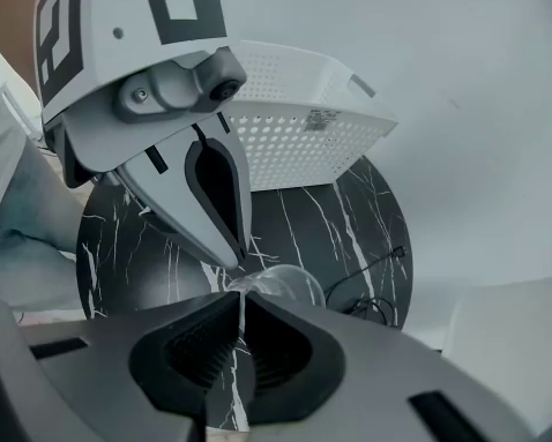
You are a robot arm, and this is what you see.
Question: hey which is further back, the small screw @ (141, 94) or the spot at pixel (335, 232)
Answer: The spot at pixel (335, 232)

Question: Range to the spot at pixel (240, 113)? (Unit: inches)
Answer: 6.4 inches

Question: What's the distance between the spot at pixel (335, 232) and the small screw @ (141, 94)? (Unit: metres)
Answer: 0.383 metres

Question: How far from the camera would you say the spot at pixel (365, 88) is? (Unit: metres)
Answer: 0.287 metres

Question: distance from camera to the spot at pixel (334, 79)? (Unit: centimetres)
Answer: 34.3 centimetres

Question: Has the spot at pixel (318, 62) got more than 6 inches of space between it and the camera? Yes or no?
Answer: Yes

